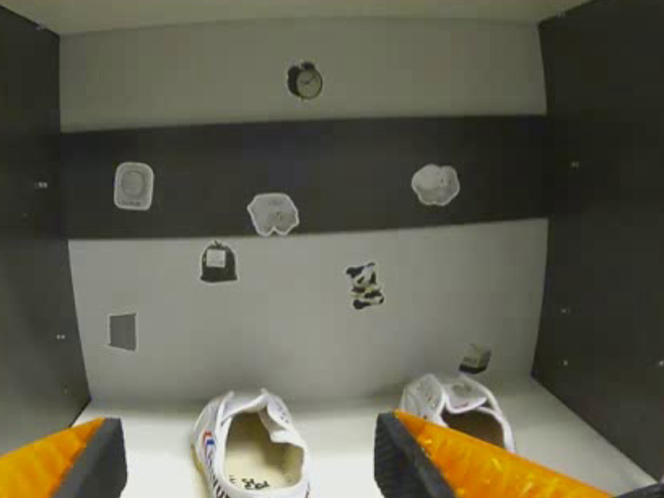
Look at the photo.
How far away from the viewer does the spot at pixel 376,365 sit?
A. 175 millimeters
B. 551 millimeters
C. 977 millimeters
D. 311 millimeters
B
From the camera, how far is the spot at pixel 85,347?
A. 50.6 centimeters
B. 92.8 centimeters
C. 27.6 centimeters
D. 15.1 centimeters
A
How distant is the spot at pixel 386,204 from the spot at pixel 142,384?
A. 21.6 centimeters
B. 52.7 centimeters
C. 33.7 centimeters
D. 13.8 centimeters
C
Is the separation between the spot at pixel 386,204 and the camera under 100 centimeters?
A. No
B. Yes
B
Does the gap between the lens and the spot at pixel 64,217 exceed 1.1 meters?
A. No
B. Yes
A
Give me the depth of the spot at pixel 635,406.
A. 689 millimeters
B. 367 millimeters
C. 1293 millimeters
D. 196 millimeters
B
